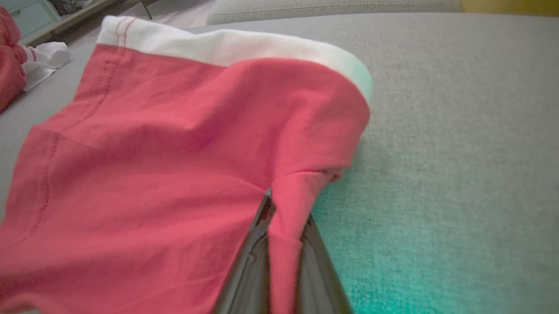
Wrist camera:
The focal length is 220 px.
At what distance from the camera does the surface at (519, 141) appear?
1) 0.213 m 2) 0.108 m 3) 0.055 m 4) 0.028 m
2
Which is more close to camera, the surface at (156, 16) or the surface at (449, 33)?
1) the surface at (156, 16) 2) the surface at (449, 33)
2
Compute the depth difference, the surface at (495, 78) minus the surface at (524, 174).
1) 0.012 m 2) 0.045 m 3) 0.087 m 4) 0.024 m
2
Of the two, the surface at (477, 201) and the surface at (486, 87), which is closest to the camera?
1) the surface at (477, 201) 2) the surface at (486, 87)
1
